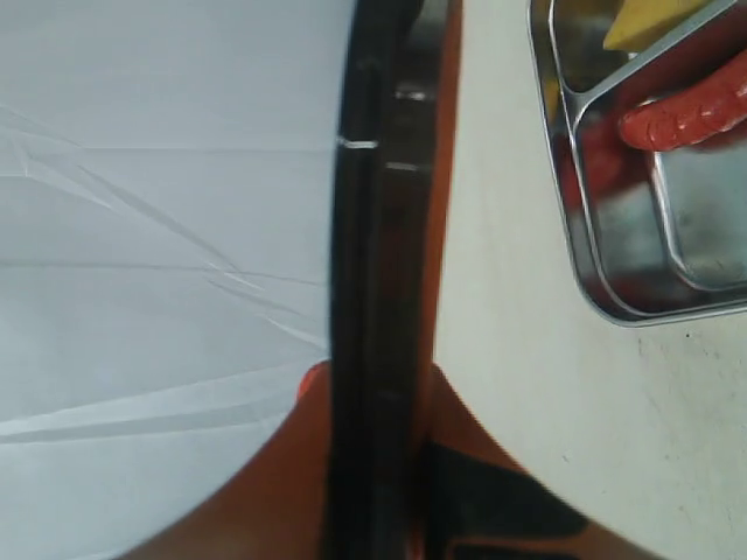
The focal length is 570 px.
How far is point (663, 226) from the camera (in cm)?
33.6
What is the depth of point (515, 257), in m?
0.484
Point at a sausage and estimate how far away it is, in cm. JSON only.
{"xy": [709, 107], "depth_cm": 28.1}
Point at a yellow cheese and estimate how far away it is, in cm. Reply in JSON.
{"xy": [644, 22], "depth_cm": 30.8}
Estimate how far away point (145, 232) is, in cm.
62.5
